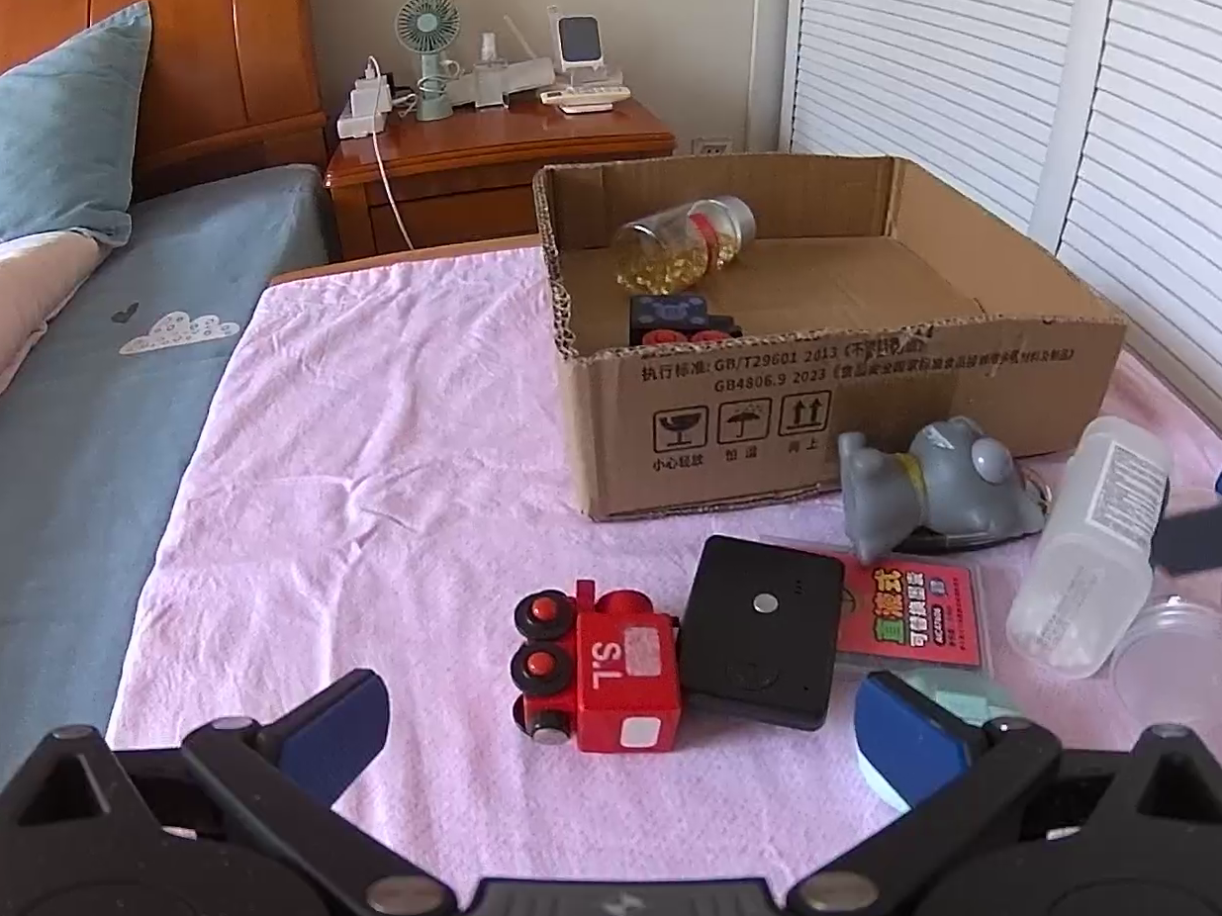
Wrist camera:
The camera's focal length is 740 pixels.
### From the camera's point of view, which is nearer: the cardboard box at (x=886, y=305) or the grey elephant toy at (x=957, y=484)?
the grey elephant toy

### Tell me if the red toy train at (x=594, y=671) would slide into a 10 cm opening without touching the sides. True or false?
true

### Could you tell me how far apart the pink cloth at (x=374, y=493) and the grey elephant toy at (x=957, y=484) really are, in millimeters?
234 mm

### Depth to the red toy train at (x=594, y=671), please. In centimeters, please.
21.0 cm

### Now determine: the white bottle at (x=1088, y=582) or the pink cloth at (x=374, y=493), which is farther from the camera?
the pink cloth

